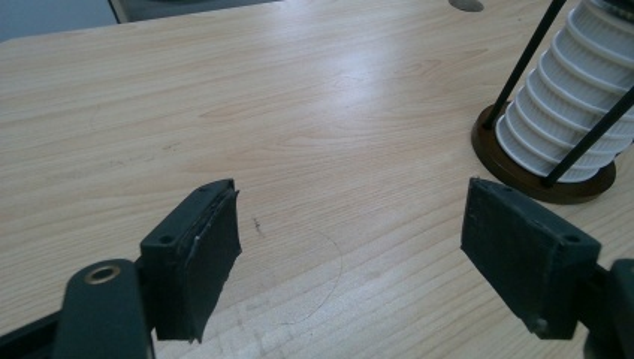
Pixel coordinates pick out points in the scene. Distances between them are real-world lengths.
Straight-line distance, the point at x=446, y=127 to the point at x=592, y=109?

4.0 inches

Are the camera and the point at x=248, y=60 separated by more than 20 inches? Reply YES or NO.

NO

what depth is the point at x=168, y=71 at

11.8 inches

